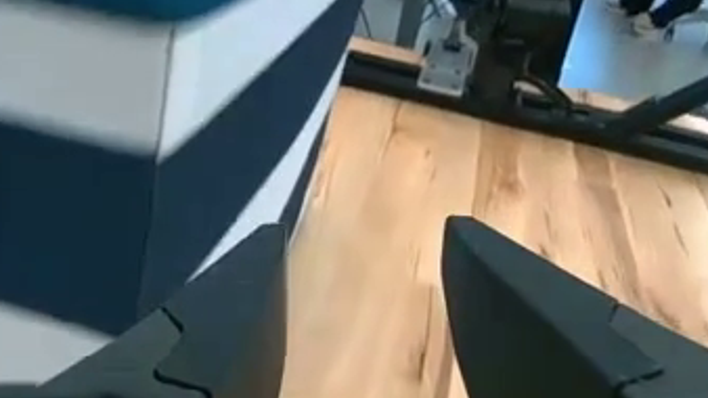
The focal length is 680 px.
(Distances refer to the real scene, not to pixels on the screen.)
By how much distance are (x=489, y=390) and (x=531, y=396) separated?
1.3 centimetres

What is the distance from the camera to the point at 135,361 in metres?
0.063

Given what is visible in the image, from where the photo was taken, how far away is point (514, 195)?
25.25 inches

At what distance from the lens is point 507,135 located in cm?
76.2

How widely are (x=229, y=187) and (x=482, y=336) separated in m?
0.142

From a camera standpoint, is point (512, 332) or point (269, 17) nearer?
point (512, 332)

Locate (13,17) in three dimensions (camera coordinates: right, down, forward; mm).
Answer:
(-72, -38, 136)

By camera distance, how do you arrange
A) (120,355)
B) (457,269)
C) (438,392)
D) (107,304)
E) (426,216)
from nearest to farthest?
1. (120,355)
2. (457,269)
3. (107,304)
4. (438,392)
5. (426,216)

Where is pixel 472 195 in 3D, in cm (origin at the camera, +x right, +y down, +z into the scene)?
(10.5, -0.4, 62.2)

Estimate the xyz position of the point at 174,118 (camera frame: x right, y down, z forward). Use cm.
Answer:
(-4.0, -1.8, 14.8)

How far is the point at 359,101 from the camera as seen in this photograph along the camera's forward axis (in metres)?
0.762

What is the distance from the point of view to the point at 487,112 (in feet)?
2.552

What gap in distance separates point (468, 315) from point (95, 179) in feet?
0.316

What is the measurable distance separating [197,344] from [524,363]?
1.53 inches

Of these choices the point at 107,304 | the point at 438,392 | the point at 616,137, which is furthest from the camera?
the point at 616,137

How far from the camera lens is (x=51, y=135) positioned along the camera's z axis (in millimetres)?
151

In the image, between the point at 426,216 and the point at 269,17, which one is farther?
the point at 426,216

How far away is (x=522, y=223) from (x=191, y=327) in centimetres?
55.6

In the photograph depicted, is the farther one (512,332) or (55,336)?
(55,336)

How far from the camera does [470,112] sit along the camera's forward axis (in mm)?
782

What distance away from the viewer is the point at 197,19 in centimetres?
14.0

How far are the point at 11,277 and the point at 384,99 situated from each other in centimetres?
62.2

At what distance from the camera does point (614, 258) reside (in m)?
0.583
